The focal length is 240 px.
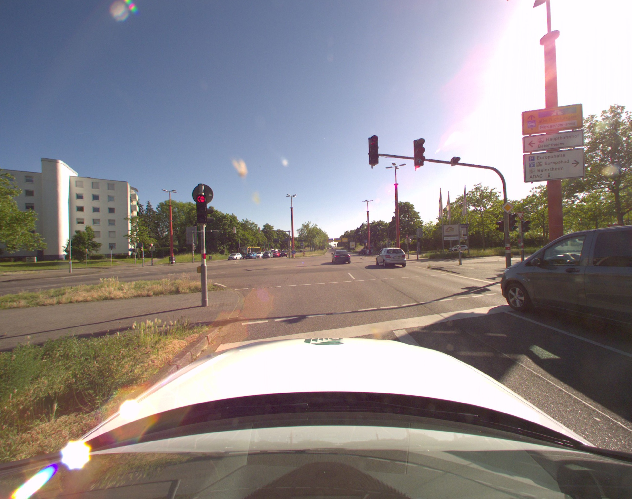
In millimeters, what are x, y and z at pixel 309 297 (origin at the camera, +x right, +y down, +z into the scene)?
(-380, 1625, 7954)

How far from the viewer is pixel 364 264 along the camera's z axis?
72.9 ft

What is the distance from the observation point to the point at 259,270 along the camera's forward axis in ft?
60.3

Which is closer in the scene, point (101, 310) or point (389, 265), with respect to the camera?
point (101, 310)

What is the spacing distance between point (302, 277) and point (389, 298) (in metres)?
6.85

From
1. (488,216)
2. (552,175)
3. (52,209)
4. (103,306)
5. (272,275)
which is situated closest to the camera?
(103,306)

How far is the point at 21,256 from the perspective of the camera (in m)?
48.2

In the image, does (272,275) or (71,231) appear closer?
(272,275)

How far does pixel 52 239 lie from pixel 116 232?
10329 millimetres

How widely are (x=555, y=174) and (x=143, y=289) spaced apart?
1702 cm

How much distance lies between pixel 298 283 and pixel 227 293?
3.40 metres

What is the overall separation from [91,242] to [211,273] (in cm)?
4402

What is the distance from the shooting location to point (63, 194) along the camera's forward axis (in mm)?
48992

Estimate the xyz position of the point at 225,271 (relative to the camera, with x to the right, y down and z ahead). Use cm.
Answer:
(-771, 185, 1913)

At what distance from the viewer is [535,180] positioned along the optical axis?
9.63 meters

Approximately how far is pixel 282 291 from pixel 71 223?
68.7 meters

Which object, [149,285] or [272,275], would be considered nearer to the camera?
[149,285]

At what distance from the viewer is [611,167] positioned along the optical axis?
71.0ft

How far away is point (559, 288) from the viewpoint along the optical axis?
4.66 m

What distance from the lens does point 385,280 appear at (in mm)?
11778

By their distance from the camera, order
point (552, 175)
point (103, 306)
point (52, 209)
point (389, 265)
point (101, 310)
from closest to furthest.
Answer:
point (101, 310) < point (103, 306) < point (552, 175) < point (389, 265) < point (52, 209)

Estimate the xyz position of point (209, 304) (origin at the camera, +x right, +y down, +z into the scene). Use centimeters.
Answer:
(-325, 164, 690)

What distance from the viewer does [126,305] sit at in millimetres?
7224
